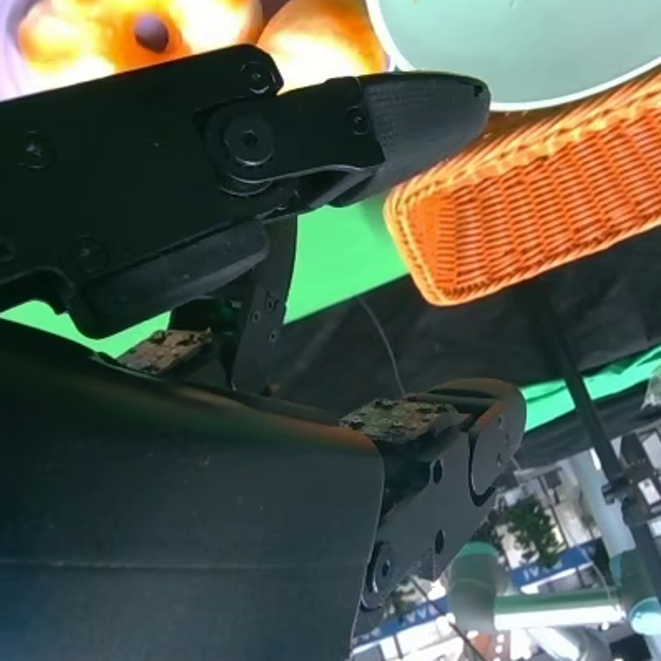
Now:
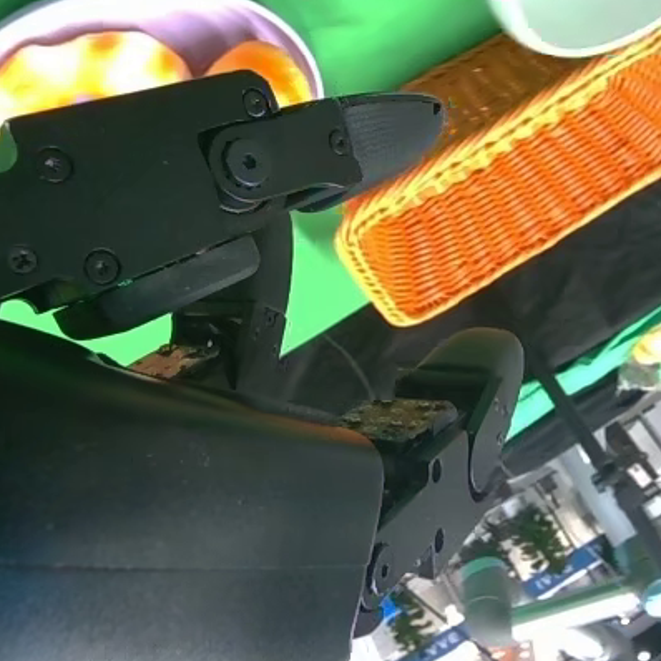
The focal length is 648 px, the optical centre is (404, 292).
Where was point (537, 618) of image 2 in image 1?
[520, 612]
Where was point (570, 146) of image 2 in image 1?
[644, 147]
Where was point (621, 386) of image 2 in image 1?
[648, 400]
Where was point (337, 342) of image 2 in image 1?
[370, 307]
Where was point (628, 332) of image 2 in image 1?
out of view
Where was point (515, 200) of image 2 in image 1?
[577, 193]
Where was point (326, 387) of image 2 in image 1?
[350, 349]
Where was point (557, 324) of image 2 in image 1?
[594, 326]
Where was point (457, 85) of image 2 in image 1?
hidden
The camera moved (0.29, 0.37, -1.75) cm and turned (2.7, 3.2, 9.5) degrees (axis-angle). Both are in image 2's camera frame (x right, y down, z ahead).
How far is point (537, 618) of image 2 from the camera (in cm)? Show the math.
Same point in image 1: (520, 612)
Lens distortion: small
With the camera's turn undone = (520, 612) rotated by (-2.7, -3.2, -9.5) degrees = (540, 626)
Parallax in y = 626 - 618 = 8 px, too small to triangulate
Estimated depth ~ 131.7 cm
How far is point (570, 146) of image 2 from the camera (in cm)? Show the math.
Same point in image 1: (644, 147)
Lens distortion: small
With the camera's turn undone = (644, 147) rotated by (-2.7, -3.2, -9.5) degrees = (578, 147)
Parallax in x = 578 - 570 = 8 px, too small to triangulate
Estimated depth ~ 54.5 cm
